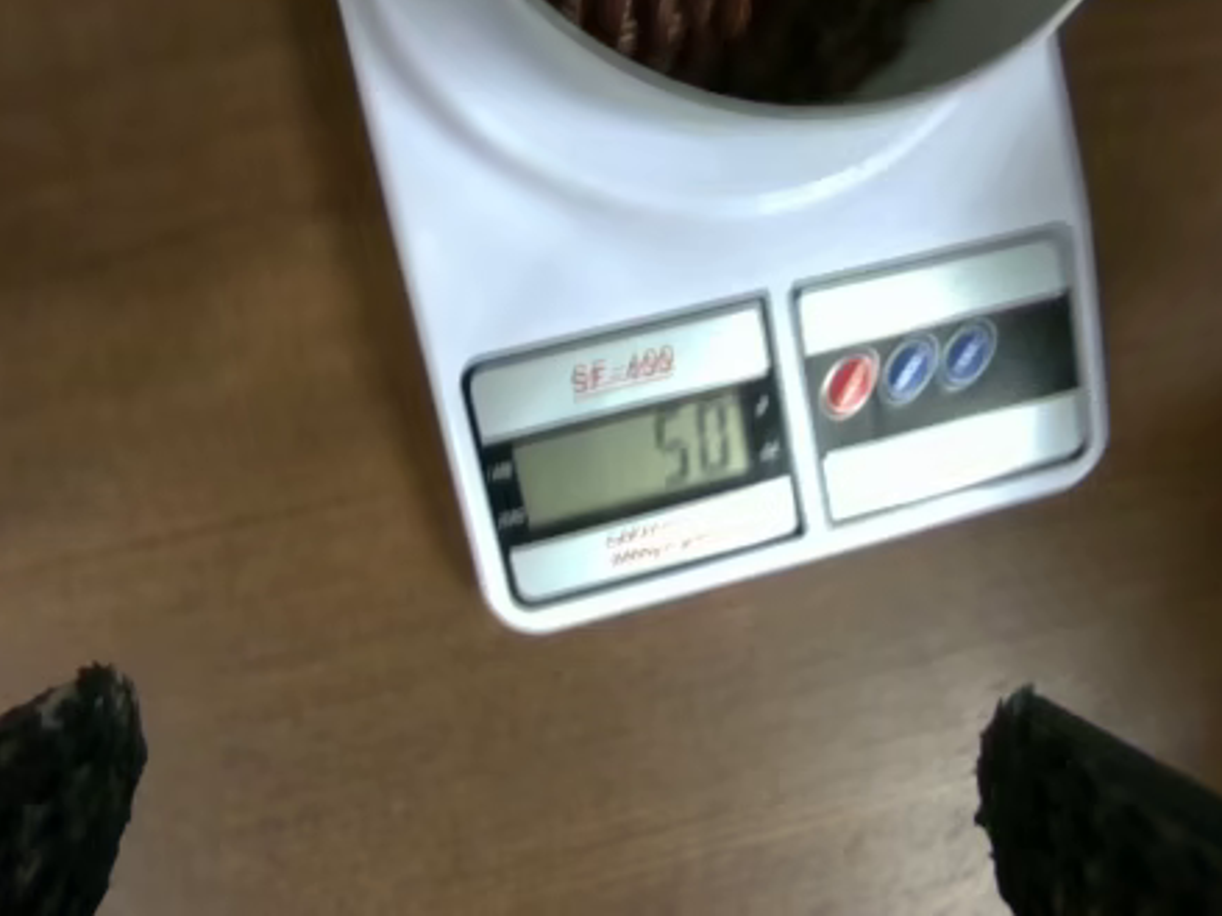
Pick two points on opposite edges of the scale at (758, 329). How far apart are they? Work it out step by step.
Physical size ≈ 15.5 cm
Edge pixels: (407, 280), (1071, 125)
Apparent size = √((1071 − 407)² + (280 − 125)²) = 682 px
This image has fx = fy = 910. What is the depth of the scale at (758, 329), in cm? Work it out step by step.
Distance = focal length × physical size ÷ apparent size = 910 × 15.5 ÷ 682 = 20.7 cm
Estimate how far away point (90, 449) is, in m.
0.20
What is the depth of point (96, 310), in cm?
20.1
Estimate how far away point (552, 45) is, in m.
0.14
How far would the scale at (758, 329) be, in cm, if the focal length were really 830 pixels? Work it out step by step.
Distance = focal length × physical size ÷ apparent size = 830 × 15.5 ÷ 682 = 18.9 cm
